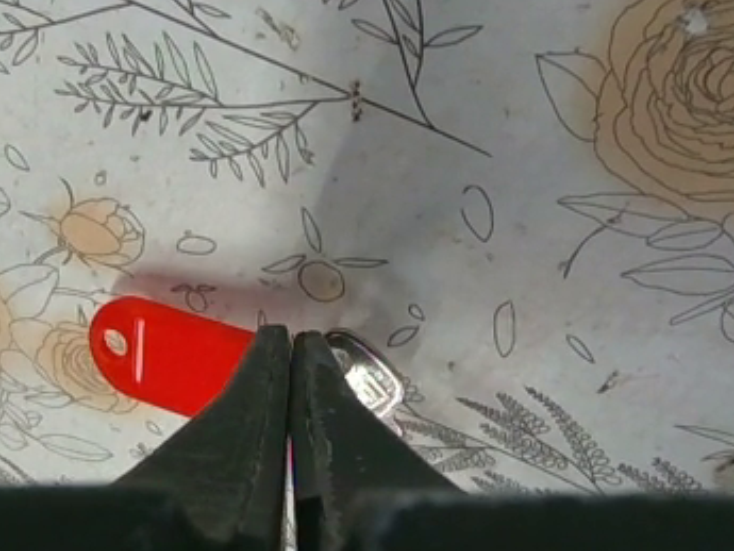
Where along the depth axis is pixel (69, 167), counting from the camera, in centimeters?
The camera is 15.5 centimeters from pixel (69, 167).

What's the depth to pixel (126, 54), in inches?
Depth: 5.4 inches.

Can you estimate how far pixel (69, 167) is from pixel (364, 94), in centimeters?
They're about 6.1 centimeters apart.

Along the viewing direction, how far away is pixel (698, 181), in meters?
Around 0.130 meters.

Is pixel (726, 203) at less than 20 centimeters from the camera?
yes

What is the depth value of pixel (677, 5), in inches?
Roughly 4.6 inches.

